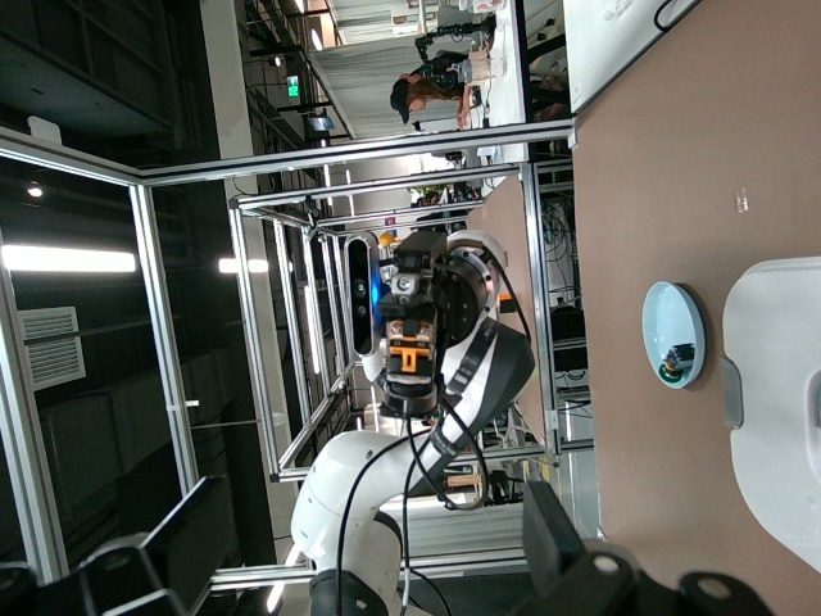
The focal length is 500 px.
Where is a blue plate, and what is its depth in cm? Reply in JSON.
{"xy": [671, 317], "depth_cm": 84.1}
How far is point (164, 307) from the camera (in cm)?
135.2
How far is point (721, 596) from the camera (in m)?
0.093
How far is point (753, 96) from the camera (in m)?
0.602
